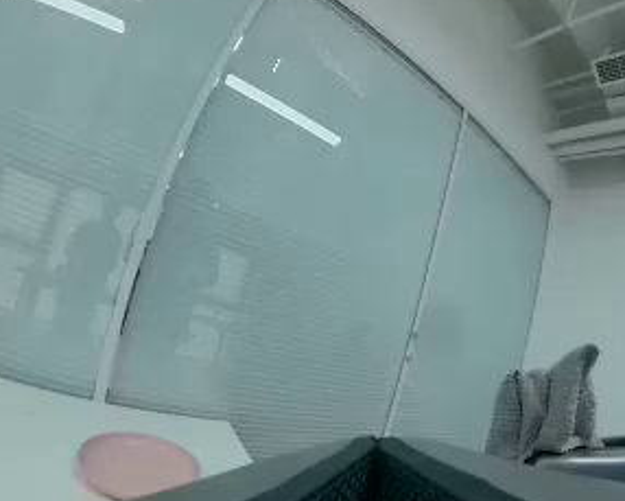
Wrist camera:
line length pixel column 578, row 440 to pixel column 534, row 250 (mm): 2170
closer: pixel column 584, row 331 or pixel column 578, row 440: pixel column 578, row 440
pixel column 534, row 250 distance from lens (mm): 1827
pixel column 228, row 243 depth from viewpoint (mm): 1021
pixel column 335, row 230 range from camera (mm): 1187
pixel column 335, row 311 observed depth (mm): 1175
